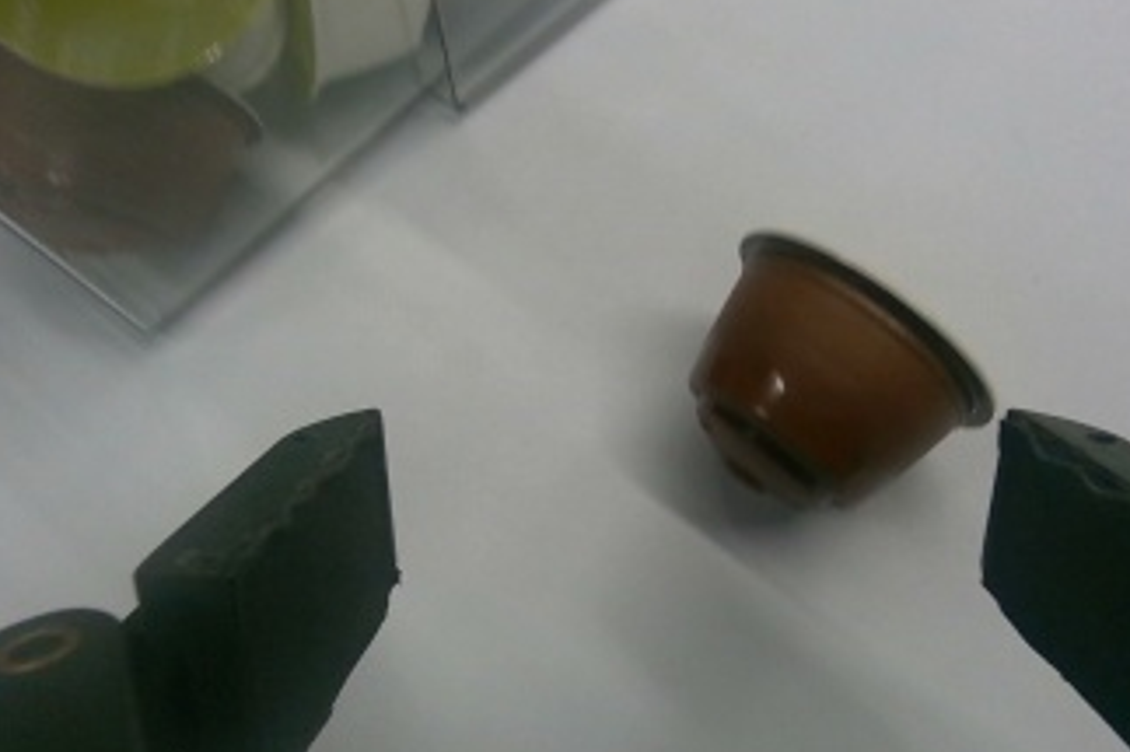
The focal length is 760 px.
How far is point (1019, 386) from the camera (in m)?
0.16
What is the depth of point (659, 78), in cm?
20.1
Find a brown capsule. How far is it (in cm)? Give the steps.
Position in the image: (837, 386)
Edges: (715, 326), (928, 448)
Size in pixels = √((928 − 715)² + (448 − 326)²) = 245 px
Physical size ≈ 4.0 cm
Depth = focal length × physical size / size in pixels = 760 × 4.0 / 245 = 12.4 cm
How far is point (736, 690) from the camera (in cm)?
13.6
